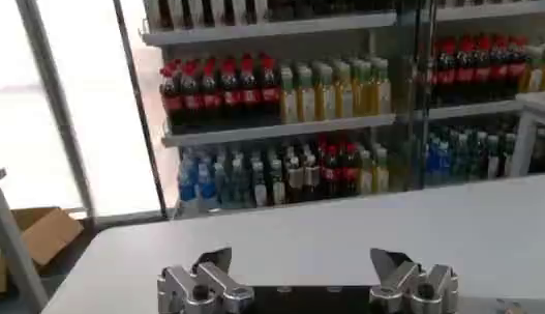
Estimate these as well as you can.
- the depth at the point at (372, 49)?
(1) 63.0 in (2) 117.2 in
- 1
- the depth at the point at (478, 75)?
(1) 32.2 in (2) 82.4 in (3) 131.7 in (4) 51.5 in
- 4
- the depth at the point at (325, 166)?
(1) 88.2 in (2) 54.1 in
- 2
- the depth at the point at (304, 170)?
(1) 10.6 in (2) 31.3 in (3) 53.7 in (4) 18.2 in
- 3
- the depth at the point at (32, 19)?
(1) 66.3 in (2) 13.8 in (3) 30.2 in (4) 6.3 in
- 1
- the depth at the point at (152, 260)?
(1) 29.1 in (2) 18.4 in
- 2
